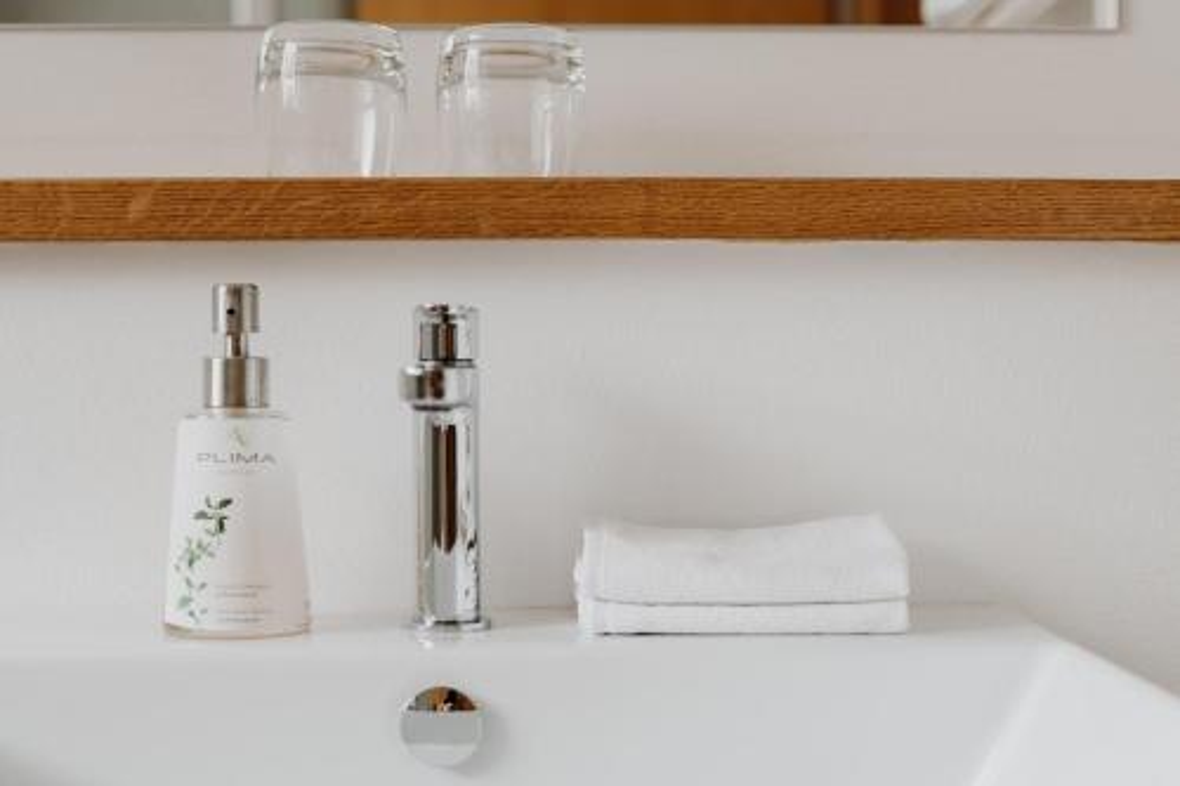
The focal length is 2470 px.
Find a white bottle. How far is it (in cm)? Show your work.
Location: (234, 496)
Edge pixels: (234, 284), (234, 633)
Size in the image = 633 − 284 = 349 px
Physical size ≈ 17.8 cm
Distance = focal length × physical size / size in the image = 2470 × 17.8 / 349 = 126.0 cm
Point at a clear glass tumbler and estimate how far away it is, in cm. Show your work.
Location: (331, 97)
Edge pixels: (319, 22), (343, 175)
Size in the image = √((343 − 319)² + (175 − 22)²) = 155 px
Physical size ≈ 8.4 cm
Distance = focal length × physical size / size in the image = 2470 × 8.4 / 155 = 133.9 cm
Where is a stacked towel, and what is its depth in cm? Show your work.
Location: (744, 579)
Edge pixels: (577, 579), (907, 577)
Size in the image = √((907 − 577)² + (579 − 577)²) = 330 px
Physical size ≈ 16.7 cm
Distance = focal length × physical size / size in the image = 2470 × 16.7 / 330 = 125.0 cm
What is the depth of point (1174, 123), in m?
1.398
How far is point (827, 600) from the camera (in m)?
1.248
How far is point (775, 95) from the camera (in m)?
1.393
